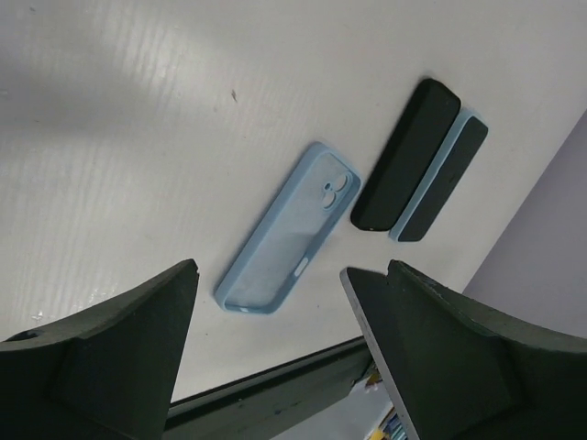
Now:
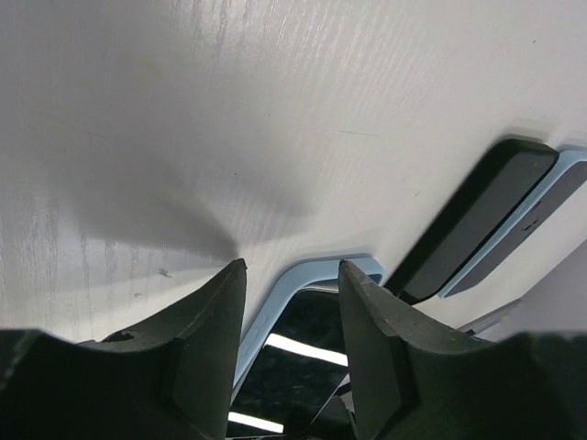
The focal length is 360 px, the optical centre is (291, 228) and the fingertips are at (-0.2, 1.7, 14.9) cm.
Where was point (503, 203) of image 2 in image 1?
[430, 137]
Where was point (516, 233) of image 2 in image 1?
[443, 184]
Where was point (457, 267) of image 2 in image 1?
[403, 203]
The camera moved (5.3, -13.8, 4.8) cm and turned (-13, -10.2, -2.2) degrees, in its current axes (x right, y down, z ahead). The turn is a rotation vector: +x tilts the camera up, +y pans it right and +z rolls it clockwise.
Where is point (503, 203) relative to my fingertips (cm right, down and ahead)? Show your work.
In image 1: (430, 137)
Lens distortion: small
With the camera's turn undone = (430, 137) rotated by (13, 10.2, 2.2) degrees = (534, 37)
Shift in y = 37 - 203 = -166 px
Pixels from centre = 37 - 228 = -191 px
Depth = (focal length * move down - pixels from centre * move ahead) / shift = (360 * (-13.8) - (-191) * 4.8) / (-166) = (-4968 - (-916.8)) / (-166) = -4051.2 / (-166) = 24.4 cm
Right of the camera: about 14.6 cm
Down from the camera: about -1.8 cm
Offset = (right, down, depth) - fingertips = (14.6, -1.8, 24.4) - (-0.2, 1.7, 14.9) = (14.8, -3.5, 9.5) cm
Would the fingertips close on that exact spot? no
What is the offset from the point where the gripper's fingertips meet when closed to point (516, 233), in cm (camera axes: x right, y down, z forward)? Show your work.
In image 1: (443, 184)
Lens distortion: small
With the camera's turn undone = (443, 184) rotated by (13, 10.2, 2.2) degrees = (541, 96)
Shift in y = 96 - 233 = -137 px
Pixels from centre = 96 - 228 = -132 px
Depth = (focal length * move down - pixels from centre * move ahead) / shift = (360 * (-13.8) - (-132) * 4.8) / (-137) = (-4968 - (-633.6)) / (-137) = -4334.4 / (-137) = 31.6 cm
Right of the camera: about 20.2 cm
Down from the camera: about 0.4 cm
Offset = (right, down, depth) - fingertips = (20.2, 0.4, 31.6) - (-0.2, 1.7, 14.9) = (20.4, -1.3, 16.7) cm
Would the fingertips close on that exact spot? no
